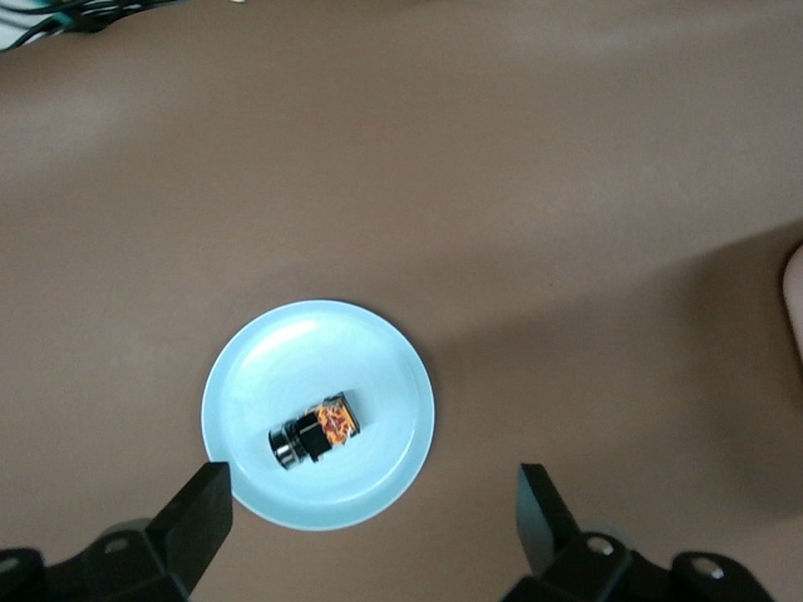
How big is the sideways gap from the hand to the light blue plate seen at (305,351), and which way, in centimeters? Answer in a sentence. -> The sideways correction needed to align the end effector with the light blue plate seen at (305,351) is 7.2 centimeters left.
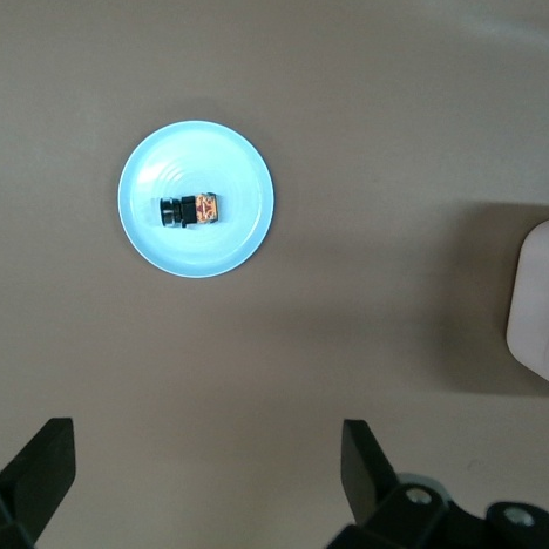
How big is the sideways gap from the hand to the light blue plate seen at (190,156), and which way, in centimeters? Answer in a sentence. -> The sideways correction needed to align the end effector with the light blue plate seen at (190,156) is 4.6 centimeters left.
